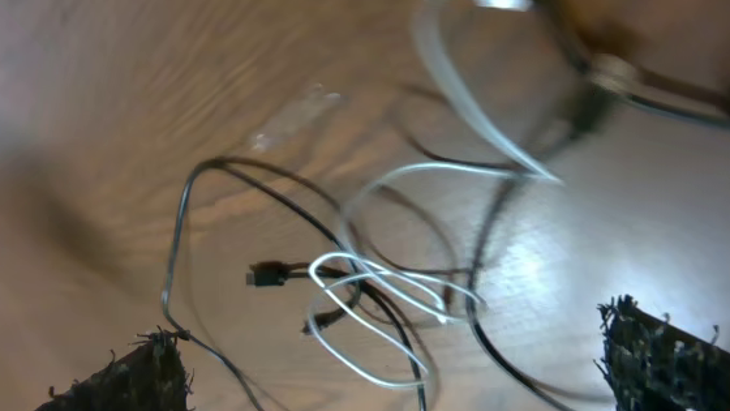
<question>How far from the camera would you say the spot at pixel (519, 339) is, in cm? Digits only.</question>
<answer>26.4</answer>
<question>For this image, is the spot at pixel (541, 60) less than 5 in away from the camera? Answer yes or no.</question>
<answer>No.</answer>
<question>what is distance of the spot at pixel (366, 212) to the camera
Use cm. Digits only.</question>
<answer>27.7</answer>
